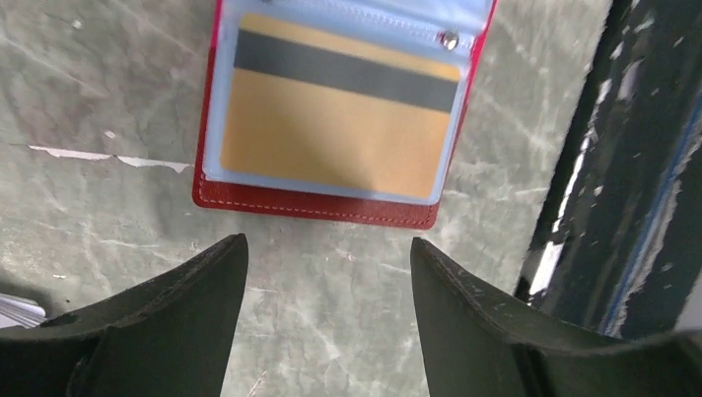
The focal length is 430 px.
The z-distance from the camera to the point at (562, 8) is 0.181 m.
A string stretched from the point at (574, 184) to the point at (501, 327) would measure 0.165 m.
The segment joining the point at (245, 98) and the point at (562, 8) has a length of 0.139 m.
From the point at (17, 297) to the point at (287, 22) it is 0.140 m.
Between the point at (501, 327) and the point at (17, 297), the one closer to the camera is the point at (501, 327).
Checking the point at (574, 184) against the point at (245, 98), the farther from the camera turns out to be the point at (574, 184).
